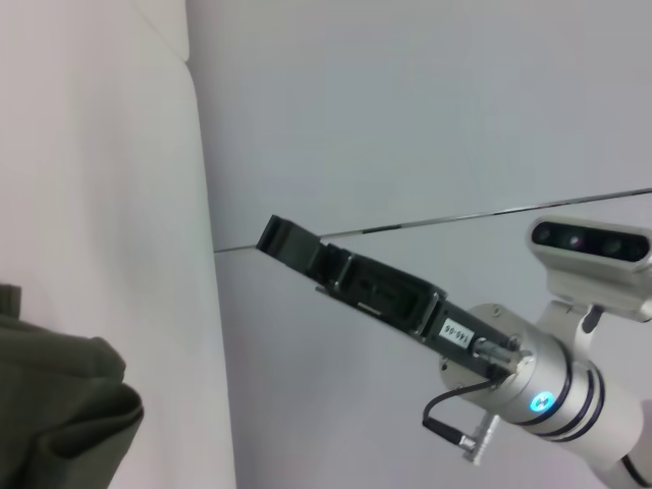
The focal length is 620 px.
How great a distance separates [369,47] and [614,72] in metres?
0.232

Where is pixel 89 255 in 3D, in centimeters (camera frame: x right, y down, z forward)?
(-14.0, 0.4, 38.1)

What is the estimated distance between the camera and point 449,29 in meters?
0.612

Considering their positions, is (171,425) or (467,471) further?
(467,471)

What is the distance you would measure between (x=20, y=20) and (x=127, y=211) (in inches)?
5.66

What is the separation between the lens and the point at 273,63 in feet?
2.122

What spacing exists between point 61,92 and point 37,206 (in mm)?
83

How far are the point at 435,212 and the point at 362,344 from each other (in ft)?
0.488

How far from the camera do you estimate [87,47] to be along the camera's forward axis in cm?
41.8

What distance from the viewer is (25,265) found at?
31.5 cm

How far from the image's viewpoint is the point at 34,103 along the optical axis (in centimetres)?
34.4

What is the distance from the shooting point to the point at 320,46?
2.092 feet

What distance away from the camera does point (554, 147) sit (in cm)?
58.9

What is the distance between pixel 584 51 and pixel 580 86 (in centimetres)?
3.3

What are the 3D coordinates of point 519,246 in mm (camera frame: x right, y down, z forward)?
(189, -2, 590)

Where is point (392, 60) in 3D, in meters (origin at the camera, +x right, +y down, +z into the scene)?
(0.073, -0.187, 0.621)

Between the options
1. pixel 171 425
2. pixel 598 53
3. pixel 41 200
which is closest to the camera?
pixel 41 200

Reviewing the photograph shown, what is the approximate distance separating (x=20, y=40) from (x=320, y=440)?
440 mm

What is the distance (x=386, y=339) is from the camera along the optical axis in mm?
607

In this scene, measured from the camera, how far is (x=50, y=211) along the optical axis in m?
0.346

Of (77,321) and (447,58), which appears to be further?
(447,58)

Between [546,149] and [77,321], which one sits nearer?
[77,321]

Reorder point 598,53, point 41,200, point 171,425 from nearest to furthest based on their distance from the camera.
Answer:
point 41,200
point 171,425
point 598,53
